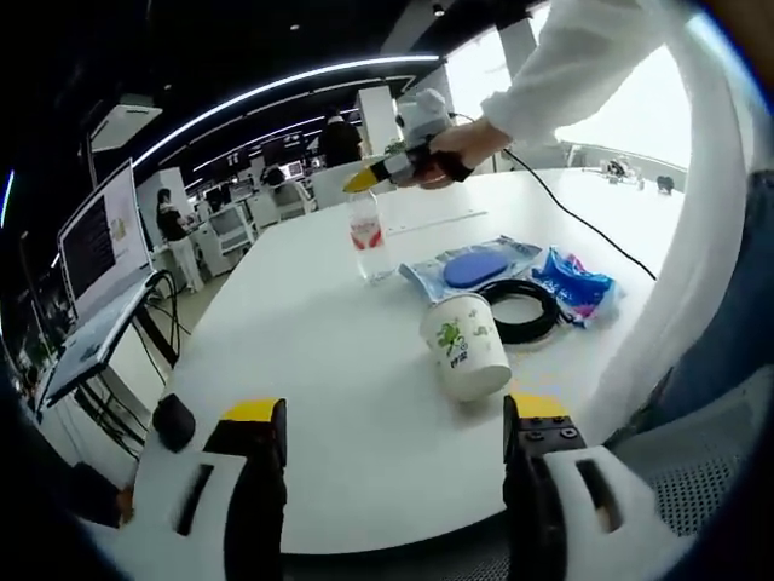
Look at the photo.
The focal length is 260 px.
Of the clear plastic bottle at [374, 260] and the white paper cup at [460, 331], the white paper cup is less tall.
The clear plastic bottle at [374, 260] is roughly 4.7 cm across.
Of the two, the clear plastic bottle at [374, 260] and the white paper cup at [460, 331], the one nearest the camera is the white paper cup.
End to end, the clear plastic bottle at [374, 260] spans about 14.0 cm.
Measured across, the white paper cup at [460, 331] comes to 5.5 cm.
